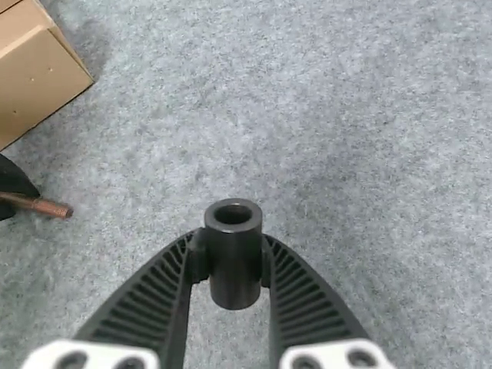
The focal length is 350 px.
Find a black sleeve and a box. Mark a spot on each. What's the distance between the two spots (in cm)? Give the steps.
Black sleeve: at (233, 270), depth ≈ 12.1 cm
Box: at (34, 68), depth ≈ 28.1 cm
Difference across the image ≈ 21.0 cm
Depth difference = 28.1 − 12.1 = 16.0 cm
Total distance = √(difference across the image² + depth difference²) = √(21.0² + 16.0²) = 26.4 cm
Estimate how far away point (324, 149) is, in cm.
26.1
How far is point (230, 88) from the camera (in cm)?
29.8
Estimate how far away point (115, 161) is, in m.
0.287
